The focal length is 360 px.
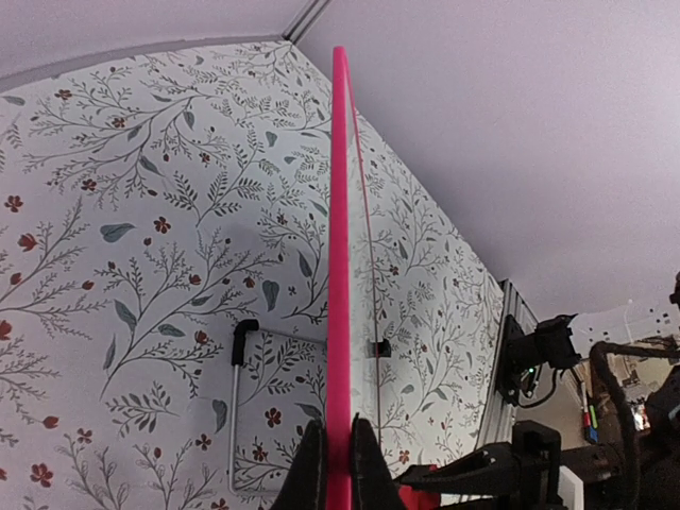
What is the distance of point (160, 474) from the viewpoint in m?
0.209

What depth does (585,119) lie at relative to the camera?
53.1cm

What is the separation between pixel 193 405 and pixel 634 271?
2.776ft

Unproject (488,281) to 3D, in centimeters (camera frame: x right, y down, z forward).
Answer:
(30.9, 6.3, 69.5)

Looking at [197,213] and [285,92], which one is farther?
[285,92]

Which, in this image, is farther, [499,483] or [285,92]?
[285,92]

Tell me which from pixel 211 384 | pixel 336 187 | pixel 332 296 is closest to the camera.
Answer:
pixel 332 296

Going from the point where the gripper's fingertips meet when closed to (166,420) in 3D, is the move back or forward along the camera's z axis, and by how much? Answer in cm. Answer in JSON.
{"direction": "forward", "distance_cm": 14.0}

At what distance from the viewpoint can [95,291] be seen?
243 mm

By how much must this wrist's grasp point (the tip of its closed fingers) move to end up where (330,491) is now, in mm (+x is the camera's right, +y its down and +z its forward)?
(-2, 7, -18)

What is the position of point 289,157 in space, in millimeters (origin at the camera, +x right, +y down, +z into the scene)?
(-64, -124, 474)

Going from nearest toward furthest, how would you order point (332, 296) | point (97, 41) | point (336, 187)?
1. point (332, 296)
2. point (336, 187)
3. point (97, 41)

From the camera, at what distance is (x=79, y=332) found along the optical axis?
22.1 centimetres

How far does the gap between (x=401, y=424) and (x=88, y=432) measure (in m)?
0.317

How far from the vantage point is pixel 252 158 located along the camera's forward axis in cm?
42.7

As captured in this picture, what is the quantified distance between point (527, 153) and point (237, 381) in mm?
637

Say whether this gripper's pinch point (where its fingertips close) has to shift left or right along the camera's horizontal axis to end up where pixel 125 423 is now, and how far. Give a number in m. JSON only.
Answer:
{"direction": "left", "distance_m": 0.154}

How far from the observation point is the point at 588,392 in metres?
0.835

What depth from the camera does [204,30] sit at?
0.475m

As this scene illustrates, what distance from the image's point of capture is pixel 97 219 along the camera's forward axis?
0.268 metres

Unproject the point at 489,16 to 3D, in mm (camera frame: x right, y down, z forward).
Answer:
(276, -423, 523)

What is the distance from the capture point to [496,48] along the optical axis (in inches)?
21.54

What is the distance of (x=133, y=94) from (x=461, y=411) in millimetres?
588

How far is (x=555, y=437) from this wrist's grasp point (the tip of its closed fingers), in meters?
0.173

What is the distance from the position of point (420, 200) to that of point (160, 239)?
485 mm

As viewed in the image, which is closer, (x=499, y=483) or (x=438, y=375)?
(x=499, y=483)

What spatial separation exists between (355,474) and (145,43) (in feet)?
1.774
